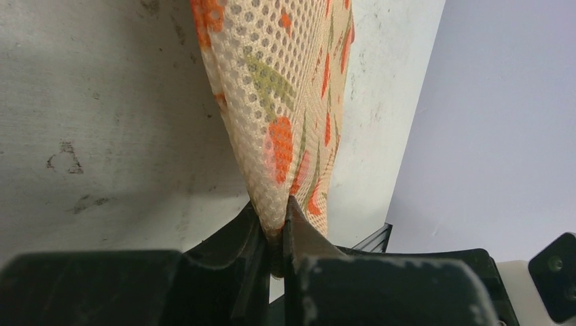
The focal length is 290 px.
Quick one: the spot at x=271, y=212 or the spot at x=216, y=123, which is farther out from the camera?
spot at x=216, y=123
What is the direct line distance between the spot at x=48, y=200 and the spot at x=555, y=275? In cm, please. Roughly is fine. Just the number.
27
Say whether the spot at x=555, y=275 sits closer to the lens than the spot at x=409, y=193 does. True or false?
True.
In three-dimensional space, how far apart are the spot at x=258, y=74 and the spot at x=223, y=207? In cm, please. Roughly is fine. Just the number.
12
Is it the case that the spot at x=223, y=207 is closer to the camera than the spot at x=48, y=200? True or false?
False.
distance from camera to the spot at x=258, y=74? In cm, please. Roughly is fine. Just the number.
9
